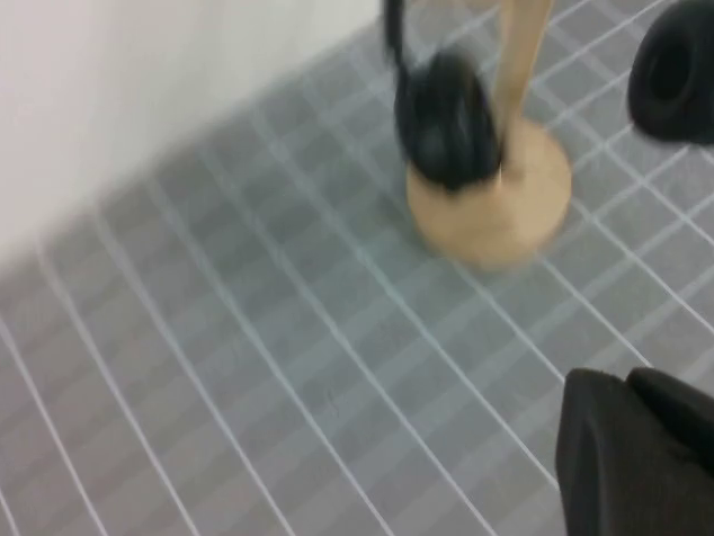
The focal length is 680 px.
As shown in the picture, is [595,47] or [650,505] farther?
[595,47]

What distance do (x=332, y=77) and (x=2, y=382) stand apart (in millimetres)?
350

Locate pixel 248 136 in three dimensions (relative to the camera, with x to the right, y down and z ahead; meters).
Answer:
(-0.089, -0.107, 0.563)

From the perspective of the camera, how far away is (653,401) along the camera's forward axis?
0.338 ft

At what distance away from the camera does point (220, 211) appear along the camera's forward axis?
53.7 cm

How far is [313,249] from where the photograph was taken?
50.1 cm

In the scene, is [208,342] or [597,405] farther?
[208,342]

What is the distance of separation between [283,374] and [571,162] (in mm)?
252

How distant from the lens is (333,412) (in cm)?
44.0

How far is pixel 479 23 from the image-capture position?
0.57 metres

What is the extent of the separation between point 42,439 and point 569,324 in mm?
368

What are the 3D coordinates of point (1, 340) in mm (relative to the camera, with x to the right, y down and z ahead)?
(-271, 56, 529)

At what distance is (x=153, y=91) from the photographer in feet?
1.67

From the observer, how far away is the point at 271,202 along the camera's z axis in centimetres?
52.9

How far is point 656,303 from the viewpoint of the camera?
42.9 cm

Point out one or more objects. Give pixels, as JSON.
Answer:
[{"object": "headphones", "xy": [447, 121]}]

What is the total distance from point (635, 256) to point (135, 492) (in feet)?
1.18
